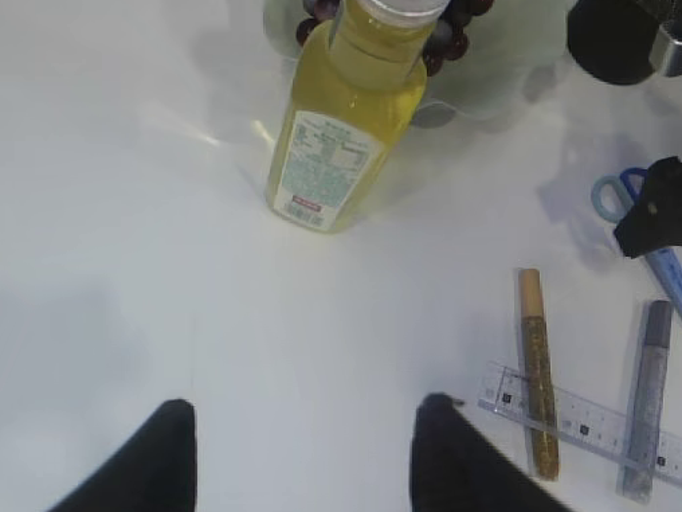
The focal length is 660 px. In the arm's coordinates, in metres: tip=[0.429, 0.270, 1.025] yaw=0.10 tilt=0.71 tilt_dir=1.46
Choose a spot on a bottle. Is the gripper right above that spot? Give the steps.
Bottle: at (360, 82)
Spot straight below the gripper: (215, 473)
Offset right in the image ≈ 0.048 m
Offset up in the image ≈ 0.163 m
Image right, in the arm's axes = (cos(yaw), sin(yaw)) = (cos(0.10), sin(0.10)) = (0.995, 0.100)
Image up, in the arm's axes = (-sin(yaw), cos(yaw)) = (-0.100, 0.995)
Move = offset right × image right + offset up × image up = 0.048 × (0.995, 0.100) + 0.163 × (-0.100, 0.995) = (0.031, 0.167) m
Goal = tip + move = (0.429, 0.270) + (0.031, 0.167) = (0.460, 0.437) m
Distance to move = √(0.031² + 0.167²) = 0.170 m
Lined up (within 0.02 m)? 0.170 ≥ 0.02, so no
